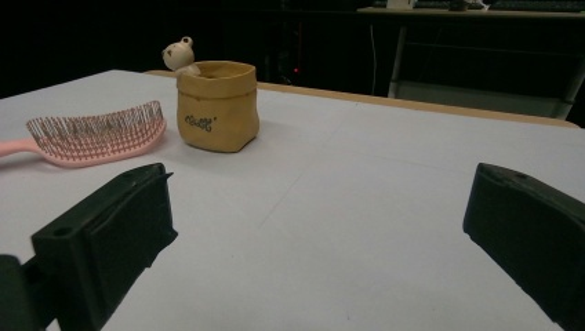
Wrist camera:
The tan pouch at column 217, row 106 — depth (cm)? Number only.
27.9
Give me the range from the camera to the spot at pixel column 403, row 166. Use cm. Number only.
28.2
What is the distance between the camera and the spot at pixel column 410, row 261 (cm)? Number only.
18.5
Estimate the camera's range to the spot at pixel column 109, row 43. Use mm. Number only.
1309
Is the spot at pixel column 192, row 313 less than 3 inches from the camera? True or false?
False
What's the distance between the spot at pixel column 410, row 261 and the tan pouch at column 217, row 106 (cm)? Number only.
20.5
